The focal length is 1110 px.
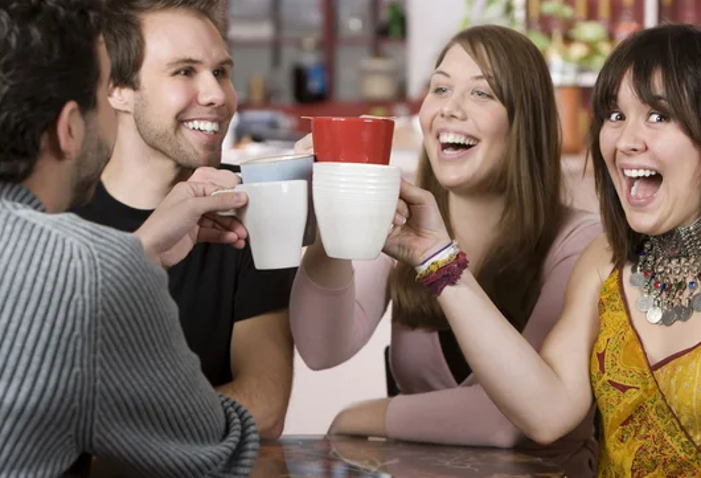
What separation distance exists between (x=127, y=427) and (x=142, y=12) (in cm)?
110

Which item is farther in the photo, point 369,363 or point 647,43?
point 369,363

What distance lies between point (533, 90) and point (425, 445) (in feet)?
2.18

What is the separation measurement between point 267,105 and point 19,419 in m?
6.92

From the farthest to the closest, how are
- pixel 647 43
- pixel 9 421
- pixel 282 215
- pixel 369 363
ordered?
1. pixel 369 363
2. pixel 647 43
3. pixel 282 215
4. pixel 9 421

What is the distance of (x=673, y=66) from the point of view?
1432 mm

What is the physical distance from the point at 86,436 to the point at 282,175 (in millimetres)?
392

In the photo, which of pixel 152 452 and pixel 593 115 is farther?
pixel 593 115

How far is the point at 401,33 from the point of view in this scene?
7.62 m

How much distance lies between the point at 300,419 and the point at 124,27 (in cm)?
120

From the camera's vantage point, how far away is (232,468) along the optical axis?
42.3 inches

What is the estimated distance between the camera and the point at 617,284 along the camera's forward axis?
5.07ft

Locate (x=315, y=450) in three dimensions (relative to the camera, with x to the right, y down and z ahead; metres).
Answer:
(-0.05, 0.28, 1.48)

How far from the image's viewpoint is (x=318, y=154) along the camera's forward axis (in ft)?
4.04

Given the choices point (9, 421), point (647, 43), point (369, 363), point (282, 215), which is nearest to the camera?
point (9, 421)

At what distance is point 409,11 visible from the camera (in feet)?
24.3

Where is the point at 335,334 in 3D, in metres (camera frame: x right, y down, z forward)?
(-0.02, 0.14, 1.69)

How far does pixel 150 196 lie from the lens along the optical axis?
6.20ft

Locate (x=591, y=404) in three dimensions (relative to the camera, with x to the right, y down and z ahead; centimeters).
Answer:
(34, 24, 158)

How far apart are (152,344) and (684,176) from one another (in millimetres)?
775

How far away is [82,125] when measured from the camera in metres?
1.04

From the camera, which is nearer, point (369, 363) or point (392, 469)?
point (392, 469)

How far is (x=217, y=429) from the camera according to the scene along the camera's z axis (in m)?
1.07
